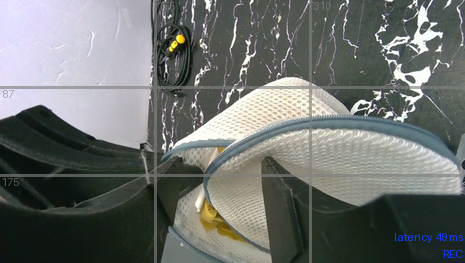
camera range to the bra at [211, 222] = 7 inches
